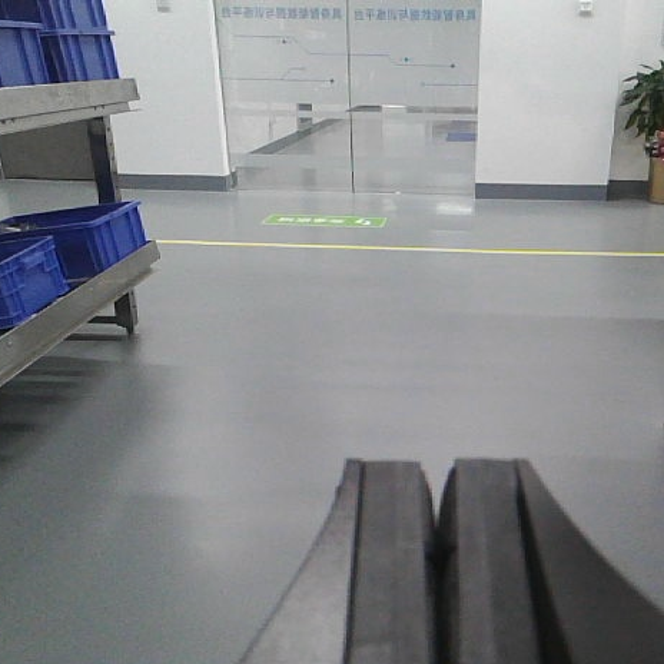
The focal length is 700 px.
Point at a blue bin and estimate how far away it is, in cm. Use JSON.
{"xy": [79, 56], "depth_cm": 201.1}
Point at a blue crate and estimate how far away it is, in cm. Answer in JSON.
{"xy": [22, 279], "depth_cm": 178.6}
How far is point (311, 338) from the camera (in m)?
2.603
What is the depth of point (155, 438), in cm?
194.3
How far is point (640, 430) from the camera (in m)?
1.979
